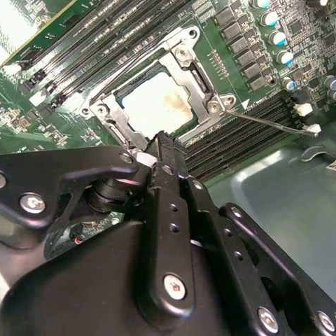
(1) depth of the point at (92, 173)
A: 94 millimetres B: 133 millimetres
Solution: A
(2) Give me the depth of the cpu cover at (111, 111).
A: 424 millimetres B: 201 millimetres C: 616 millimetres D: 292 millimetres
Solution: B
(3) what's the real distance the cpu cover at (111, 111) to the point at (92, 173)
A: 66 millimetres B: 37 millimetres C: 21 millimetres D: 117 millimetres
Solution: D
